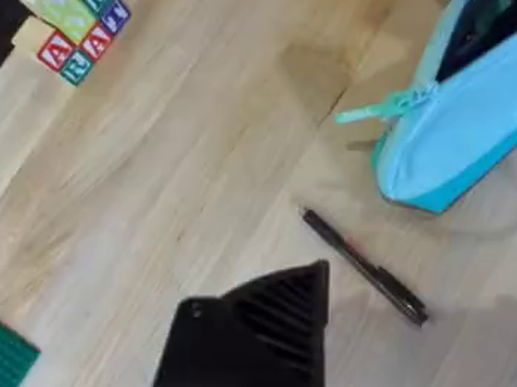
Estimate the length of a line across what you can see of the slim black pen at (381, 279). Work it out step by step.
Real size ≈ 13.3 cm
Edge pixels: (303, 206), (426, 321)
Size in the image = √((426 - 303)² + (321 - 206)²) = 168 px
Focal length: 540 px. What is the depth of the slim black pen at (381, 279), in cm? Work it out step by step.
Distance from the camera = focal length · real size / size in the image = 540 · 13.3 / 168 = 42.8 cm
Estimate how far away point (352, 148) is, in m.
0.458
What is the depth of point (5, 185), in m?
0.497
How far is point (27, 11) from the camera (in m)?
1.619
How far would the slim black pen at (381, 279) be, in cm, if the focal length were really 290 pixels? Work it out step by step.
Distance from the camera = focal length · real size / size in the image = 290 · 13.3 / 168 = 23.0 cm
